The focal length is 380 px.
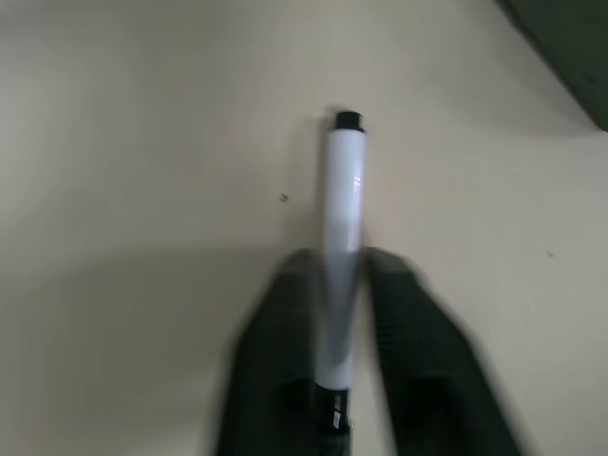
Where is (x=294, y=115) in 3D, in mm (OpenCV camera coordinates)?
(-3, -32, 106)

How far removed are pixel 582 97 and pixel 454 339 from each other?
0.090 meters

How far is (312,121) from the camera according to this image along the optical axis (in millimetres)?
105

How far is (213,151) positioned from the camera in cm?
10.7

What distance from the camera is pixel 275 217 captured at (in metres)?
0.105

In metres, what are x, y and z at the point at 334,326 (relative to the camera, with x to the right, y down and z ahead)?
(0.008, 0.025, 0.098)

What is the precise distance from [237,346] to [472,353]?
0.042 metres

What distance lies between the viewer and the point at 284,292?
0.077 m

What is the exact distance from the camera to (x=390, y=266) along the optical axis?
84 mm

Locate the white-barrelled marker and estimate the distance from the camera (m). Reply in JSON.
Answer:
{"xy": [342, 210], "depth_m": 0.101}

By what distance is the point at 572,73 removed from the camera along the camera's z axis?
0.354ft

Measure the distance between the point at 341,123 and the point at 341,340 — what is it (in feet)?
0.191

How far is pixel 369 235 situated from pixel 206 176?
0.048 m

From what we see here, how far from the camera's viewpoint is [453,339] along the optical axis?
69 millimetres

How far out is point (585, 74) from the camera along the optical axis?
0.347ft
